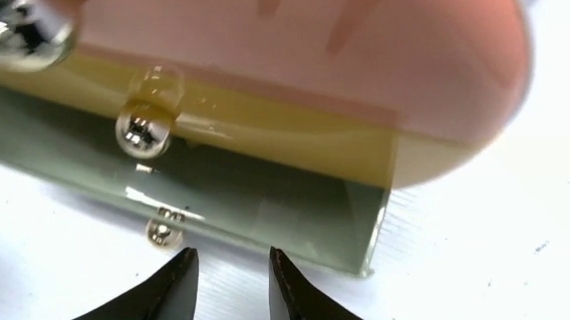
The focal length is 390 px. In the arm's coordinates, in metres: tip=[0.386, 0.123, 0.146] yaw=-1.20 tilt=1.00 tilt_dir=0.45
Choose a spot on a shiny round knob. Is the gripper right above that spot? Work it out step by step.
Shiny round knob: at (22, 15)
Where the gripper would land: (262, 257)
Error right in the picture ≈ -0.031 m
Error up in the picture ≈ 0.048 m
Picture right, in the arm's axes = (cos(yaw), sin(yaw)) = (cos(-1.20), sin(-1.20)) = (0.362, -0.932)
Picture up, in the arm's axes = (-sin(yaw), cos(yaw)) = (0.932, 0.362)
Move = error right * picture right + error up * picture up = -0.031 * (0.362, -0.932) + 0.048 * (0.932, 0.362) = (0.034, 0.046) m
Target = tip + move = (0.386, 0.123) + (0.034, 0.046) = (0.420, 0.169) m
Length of the move = sqrt(0.034^2 + 0.046^2) = 0.057 m
Lined up (within 0.02 m)? 0.057 >= 0.02, so no
